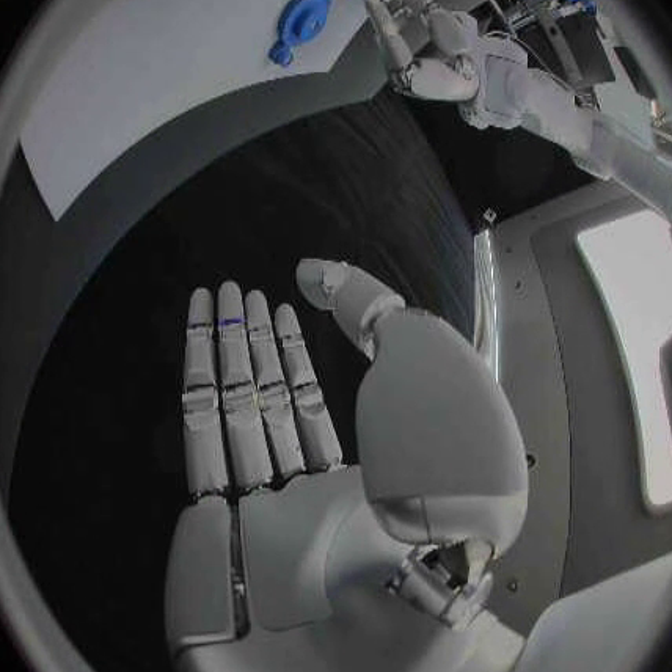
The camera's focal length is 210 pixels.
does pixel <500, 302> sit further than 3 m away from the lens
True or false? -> false
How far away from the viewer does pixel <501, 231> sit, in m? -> 2.18 m
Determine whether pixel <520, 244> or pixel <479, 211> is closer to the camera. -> pixel <520, 244>
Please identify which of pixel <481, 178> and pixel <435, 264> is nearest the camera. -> pixel <435, 264>
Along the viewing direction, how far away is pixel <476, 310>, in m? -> 2.03 m
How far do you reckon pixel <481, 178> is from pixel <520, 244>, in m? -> 0.82 m
